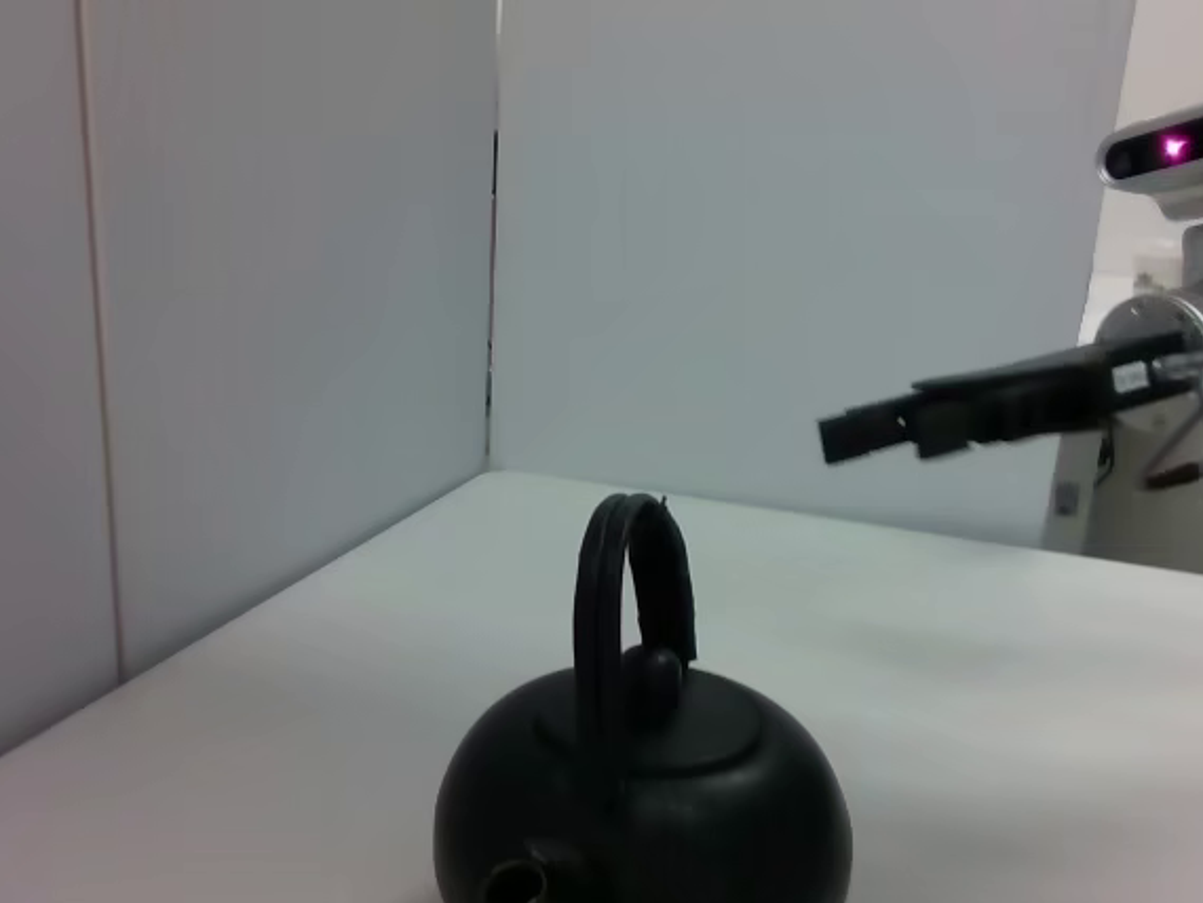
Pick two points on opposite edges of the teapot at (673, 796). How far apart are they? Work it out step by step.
Real size: about 12.3 cm
Edges: (504, 698), (845, 896)
Apparent size = sqrt((845 - 504)^2 + (896 - 698)^2) = 394 px
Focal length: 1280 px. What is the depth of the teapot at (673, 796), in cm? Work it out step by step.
Distance = focal length * real size / apparent size = 1280 * 12.3 / 394 = 40.0 cm
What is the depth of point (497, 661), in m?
0.650
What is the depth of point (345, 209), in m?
0.727
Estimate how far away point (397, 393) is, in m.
0.822
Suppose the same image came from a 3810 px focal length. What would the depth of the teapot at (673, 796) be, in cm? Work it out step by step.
Distance = focal length * real size / apparent size = 3810 * 12.3 / 394 = 118.9 cm
